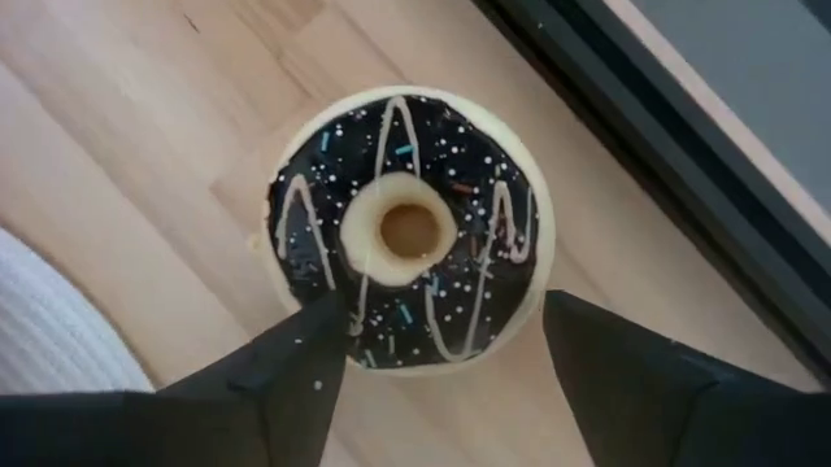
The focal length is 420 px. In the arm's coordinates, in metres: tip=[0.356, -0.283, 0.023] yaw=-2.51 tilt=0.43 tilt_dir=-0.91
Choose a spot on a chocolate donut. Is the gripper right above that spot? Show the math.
Chocolate donut: at (409, 230)
Spot straight below the gripper: (454, 309)
Offset right in the image ~ -0.012 m
Offset up in the image ~ 0.021 m
Image right, in the arm's axes = (cos(yaw), sin(yaw)) = (cos(-2.51), sin(-2.51)) = (-0.807, -0.590)
Image up, in the arm's axes = (-sin(yaw), cos(yaw)) = (0.590, -0.807)
Move = offset right * image right + offset up * image up = -0.012 * (-0.807, -0.590) + 0.021 * (0.590, -0.807) = (0.022, -0.010) m
Goal = tip + move = (0.356, -0.283) + (0.022, -0.010) = (0.378, -0.293) m
Length of the move = sqrt(0.022**2 + (-0.010)**2) = 0.024 m
Lined up (within 0.02 m)? 0.024 >= 0.02, so no
